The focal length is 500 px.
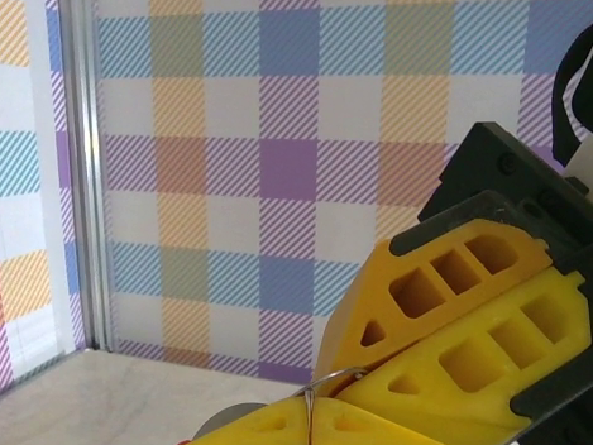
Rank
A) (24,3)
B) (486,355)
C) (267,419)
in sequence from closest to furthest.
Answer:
(267,419) → (486,355) → (24,3)

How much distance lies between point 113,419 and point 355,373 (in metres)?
0.597

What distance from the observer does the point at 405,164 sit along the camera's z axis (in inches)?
26.89

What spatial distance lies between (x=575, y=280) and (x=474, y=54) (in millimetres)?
591

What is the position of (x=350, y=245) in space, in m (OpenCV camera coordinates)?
(0.079, 0.035, 0.723)

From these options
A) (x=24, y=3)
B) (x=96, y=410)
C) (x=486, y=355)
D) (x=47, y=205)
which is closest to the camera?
(x=486, y=355)

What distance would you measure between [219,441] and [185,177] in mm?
738

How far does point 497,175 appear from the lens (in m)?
0.148

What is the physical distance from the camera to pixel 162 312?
0.839 m

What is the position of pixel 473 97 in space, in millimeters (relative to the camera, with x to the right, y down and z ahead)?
(229, -161, 643)

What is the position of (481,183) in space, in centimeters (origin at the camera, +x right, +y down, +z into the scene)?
(5.7, -1.2, 15.2)

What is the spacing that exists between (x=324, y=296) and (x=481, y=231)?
63.7 cm

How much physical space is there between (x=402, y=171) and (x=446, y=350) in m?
0.603

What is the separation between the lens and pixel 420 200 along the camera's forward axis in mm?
684

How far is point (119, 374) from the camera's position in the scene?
2.344 feet

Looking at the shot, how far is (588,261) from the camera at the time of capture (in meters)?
0.117

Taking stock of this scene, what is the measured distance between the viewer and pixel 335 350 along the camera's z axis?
0.103m

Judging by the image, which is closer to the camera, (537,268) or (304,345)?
(537,268)

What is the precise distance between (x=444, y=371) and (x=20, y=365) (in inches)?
30.81

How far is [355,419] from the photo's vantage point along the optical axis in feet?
0.262

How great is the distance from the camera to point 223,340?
813 mm

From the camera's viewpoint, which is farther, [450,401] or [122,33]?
[122,33]

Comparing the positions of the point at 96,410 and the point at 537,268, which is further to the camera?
the point at 96,410
